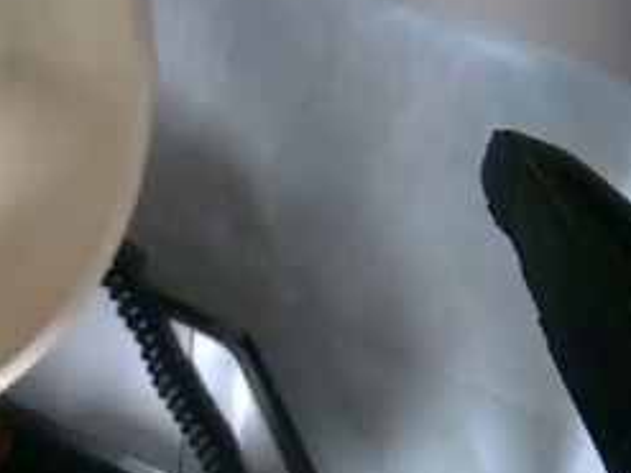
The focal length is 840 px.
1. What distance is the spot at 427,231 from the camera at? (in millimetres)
728 millimetres
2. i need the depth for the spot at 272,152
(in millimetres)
724 millimetres
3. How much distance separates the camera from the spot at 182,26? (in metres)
0.716 metres
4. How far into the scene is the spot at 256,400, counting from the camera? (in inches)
20.1 inches
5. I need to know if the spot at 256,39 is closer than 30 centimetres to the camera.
No
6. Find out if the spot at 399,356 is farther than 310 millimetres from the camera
Yes
